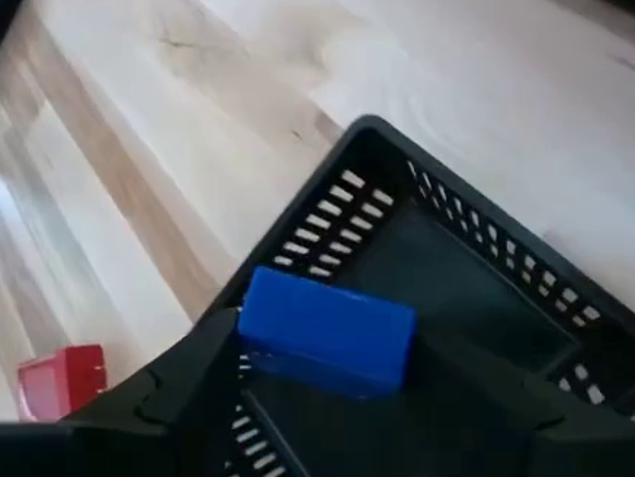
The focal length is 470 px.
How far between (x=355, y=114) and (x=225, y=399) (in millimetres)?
166

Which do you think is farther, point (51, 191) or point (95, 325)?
point (51, 191)

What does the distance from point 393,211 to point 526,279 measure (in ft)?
0.193

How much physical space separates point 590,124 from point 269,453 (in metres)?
0.182

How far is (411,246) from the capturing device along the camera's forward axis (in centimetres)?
20.1

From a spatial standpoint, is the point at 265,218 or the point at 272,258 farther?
the point at 265,218

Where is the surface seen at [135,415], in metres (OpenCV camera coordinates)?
(-0.023, 0.022, 0.057)

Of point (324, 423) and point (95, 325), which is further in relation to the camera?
point (95, 325)

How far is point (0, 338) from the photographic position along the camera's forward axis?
0.356 m

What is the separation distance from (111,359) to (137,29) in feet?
0.721

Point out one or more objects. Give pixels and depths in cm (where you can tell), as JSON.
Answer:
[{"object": "blue block", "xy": [327, 330], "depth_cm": 9.1}, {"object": "black mesh basket", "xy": [507, 300]}]

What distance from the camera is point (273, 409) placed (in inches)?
8.63

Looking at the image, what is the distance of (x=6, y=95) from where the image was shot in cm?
39.4

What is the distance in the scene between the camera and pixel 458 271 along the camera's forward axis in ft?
0.625

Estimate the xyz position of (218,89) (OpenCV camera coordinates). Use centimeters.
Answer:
(-5.7, -8.5, 26.7)

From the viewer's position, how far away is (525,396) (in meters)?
0.069

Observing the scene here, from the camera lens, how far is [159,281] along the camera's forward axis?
273mm

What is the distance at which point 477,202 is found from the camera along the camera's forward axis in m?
0.142
